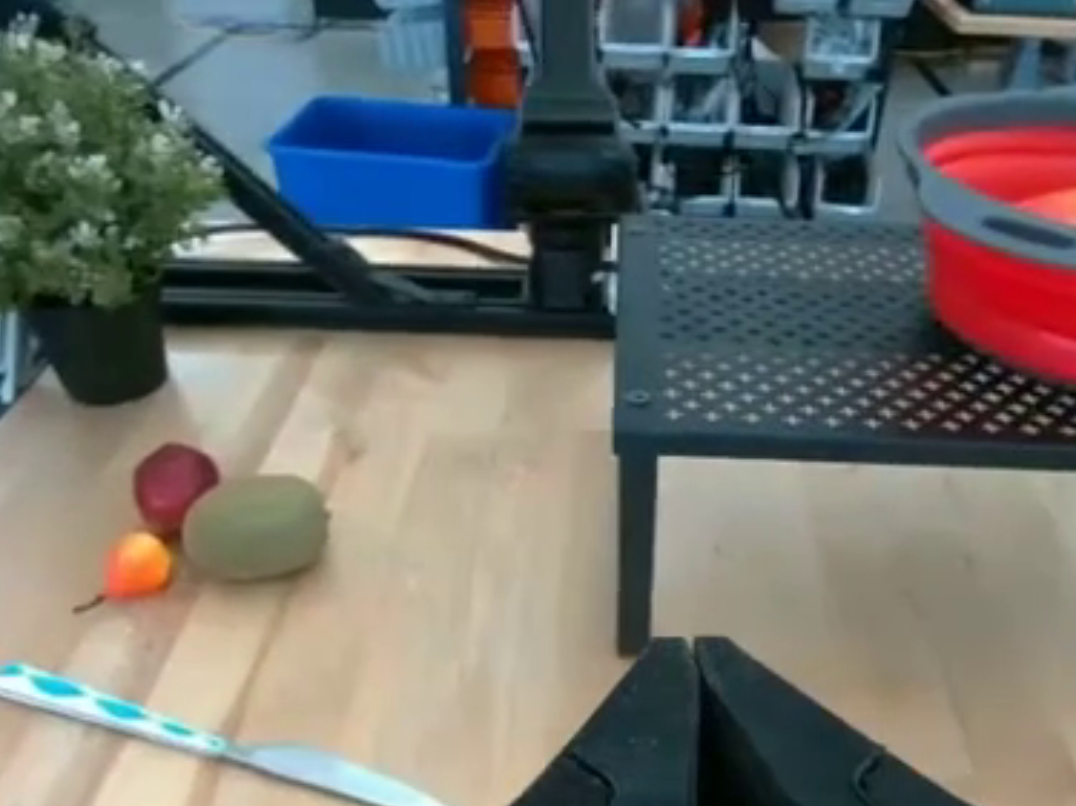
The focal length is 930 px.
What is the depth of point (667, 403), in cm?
38.0
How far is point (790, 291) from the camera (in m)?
0.461
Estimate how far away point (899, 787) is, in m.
0.068
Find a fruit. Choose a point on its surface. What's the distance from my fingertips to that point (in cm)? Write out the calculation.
Where the fingertips would meet: at (687, 673), depth ≈ 10.9 cm
Fruit: at (256, 526), depth ≈ 46.7 cm
Ahead = object depth − fingertip depth = 46.7 − 10.9 = 35.8 cm
Right of the fingertips ≈ -18.3 cm
Down from the fingertips ≈ -1.3 cm
Straight-line distance = √(ahead² + right² + down²) = √(35.8² + (-18.3)² + (-1.3)²) = 40.2 cm
